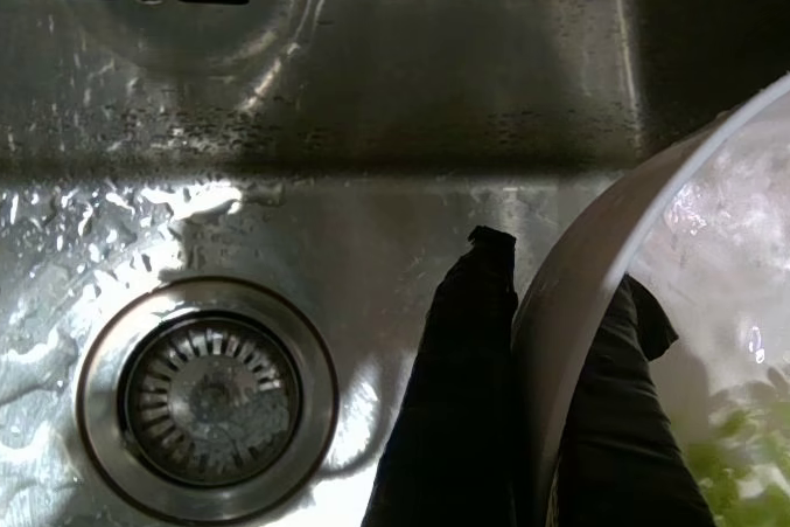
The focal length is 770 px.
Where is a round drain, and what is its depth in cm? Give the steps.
Position in the image: (205, 380)
Opposite edges: (90, 450), (325, 352)
Size in the image = √((325 - 90)² + (450 - 352)²) = 255 px
True size ≈ 11.5 cm
Distance from the camera = focal length · true size / size in the image = 770 · 11.5 / 255 = 34.7 cm
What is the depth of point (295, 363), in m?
0.37
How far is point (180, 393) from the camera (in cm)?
35.9
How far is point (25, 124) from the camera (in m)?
0.28
